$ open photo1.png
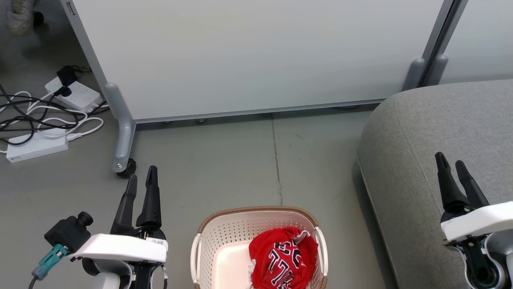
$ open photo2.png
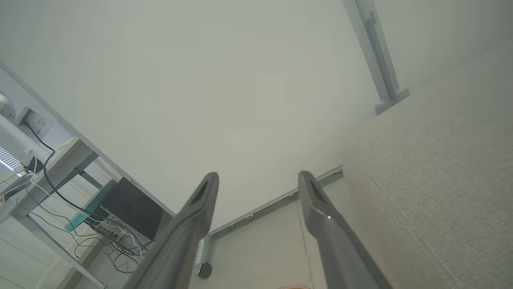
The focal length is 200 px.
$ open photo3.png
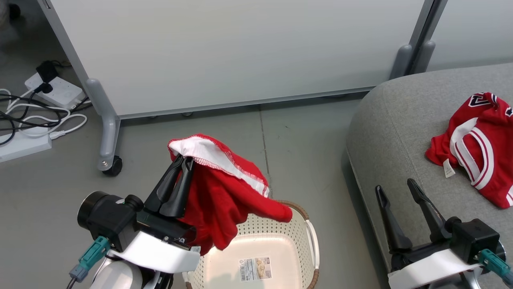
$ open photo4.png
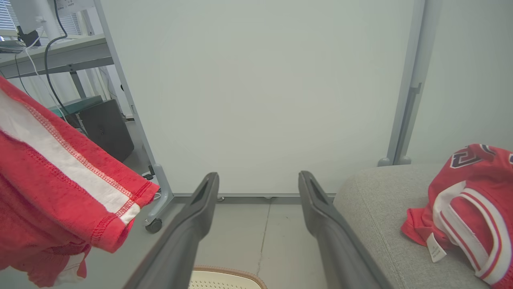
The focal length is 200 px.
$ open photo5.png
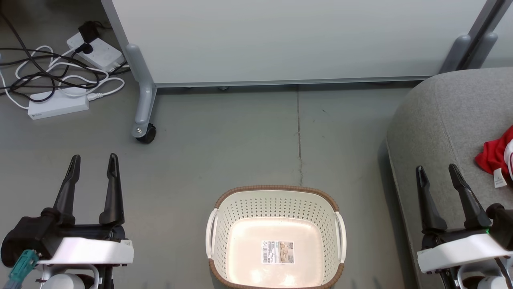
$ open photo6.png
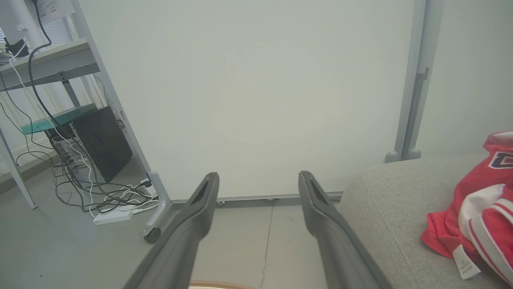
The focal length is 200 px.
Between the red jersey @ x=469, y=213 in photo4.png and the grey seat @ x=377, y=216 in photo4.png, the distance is 14 cm.
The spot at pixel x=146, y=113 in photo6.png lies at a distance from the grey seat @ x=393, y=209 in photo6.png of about 79 cm.
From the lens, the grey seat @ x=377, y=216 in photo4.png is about 35 cm away.
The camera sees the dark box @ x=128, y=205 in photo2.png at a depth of 153 cm.
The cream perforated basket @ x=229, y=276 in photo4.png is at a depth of 49 cm.
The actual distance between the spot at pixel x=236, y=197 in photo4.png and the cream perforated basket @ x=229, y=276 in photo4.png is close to 53 cm.
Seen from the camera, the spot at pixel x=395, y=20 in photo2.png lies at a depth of 55 cm.
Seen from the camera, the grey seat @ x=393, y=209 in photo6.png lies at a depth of 33 cm.
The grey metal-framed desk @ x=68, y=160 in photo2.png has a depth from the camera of 84 cm.
